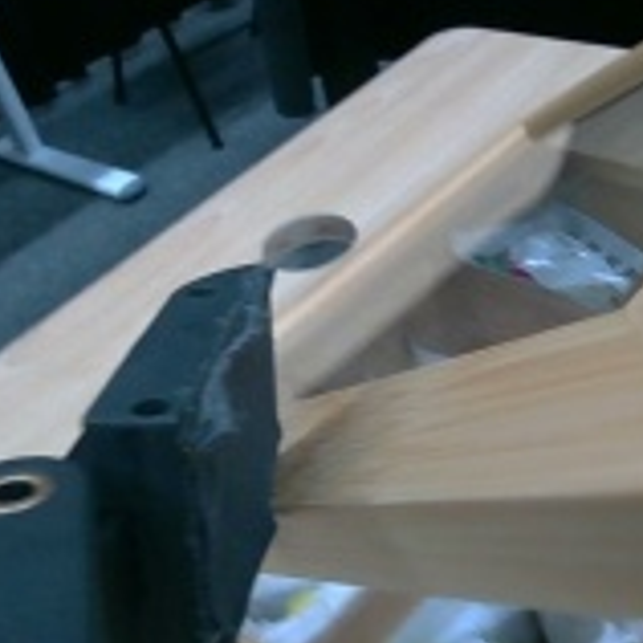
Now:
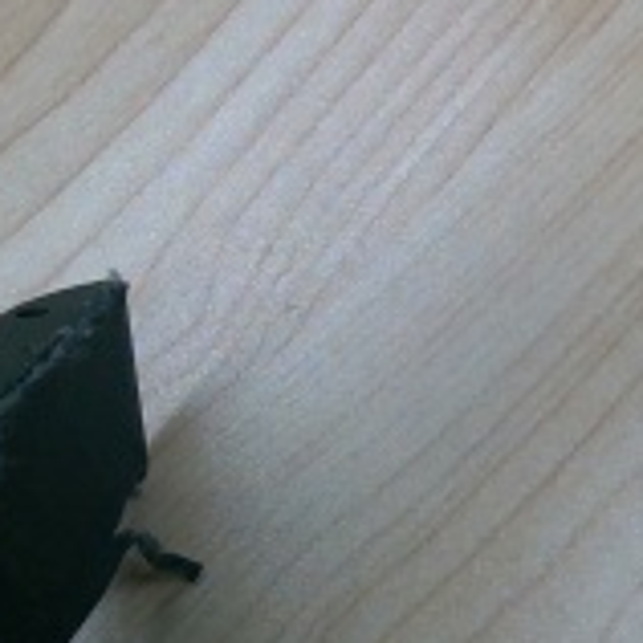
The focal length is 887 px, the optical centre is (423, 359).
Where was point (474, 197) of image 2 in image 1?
out of view
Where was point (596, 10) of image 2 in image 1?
out of view
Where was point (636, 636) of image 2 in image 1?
out of view
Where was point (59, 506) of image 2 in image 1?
on the gripper
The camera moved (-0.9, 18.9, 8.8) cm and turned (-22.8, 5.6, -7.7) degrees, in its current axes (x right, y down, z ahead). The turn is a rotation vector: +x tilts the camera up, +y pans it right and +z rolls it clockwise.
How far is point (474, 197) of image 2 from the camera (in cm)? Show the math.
Same point in image 1: out of view, so can't triangulate
Depth by eye ≈ 11.7 cm
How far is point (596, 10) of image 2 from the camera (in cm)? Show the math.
Same point in image 1: out of view, so can't triangulate
Depth by eye ≈ 13.0 cm
